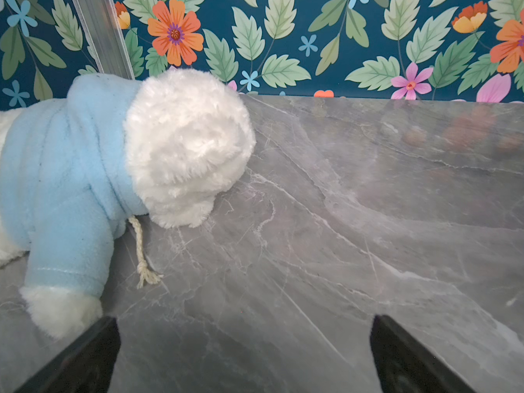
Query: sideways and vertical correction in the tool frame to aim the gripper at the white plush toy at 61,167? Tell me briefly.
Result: Shift 0.118 metres left and 0.022 metres up.
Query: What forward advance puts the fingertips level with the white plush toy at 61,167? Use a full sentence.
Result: Ignoring sideways offset, the white plush toy at 61,167 is ahead of the fingertips along the gripper's axis by 0.088 metres.
